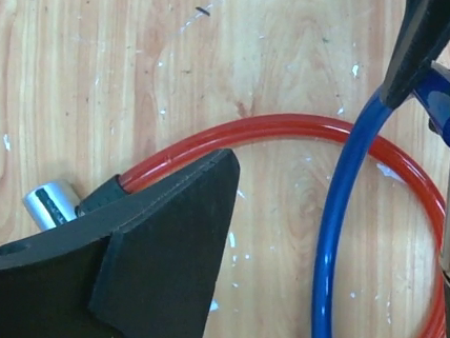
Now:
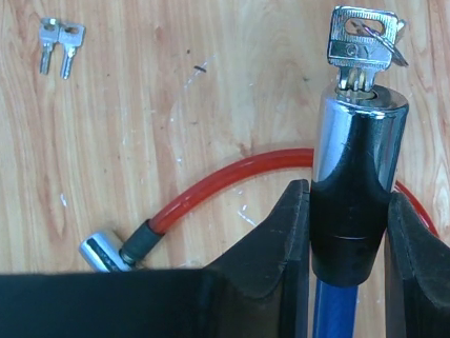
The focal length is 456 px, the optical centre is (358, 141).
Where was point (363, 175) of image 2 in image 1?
moved
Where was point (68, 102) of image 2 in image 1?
[32, 27]
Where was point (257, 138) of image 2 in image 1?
[259, 98]
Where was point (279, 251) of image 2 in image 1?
on the gripper
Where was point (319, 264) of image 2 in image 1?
moved
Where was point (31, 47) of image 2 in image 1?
out of view
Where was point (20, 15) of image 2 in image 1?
out of view
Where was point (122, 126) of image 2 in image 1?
[97, 64]
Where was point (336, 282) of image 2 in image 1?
moved
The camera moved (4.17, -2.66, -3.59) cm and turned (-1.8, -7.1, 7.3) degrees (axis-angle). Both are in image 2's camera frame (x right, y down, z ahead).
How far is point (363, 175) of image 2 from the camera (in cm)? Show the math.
Same point in image 1: it moved, so can't triangulate
Estimated depth ≈ 12.2 cm
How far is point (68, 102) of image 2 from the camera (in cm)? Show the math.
Same point in image 1: (32, 27)
Lens distortion: too large to triangulate
Estimated depth ≈ 33.6 cm
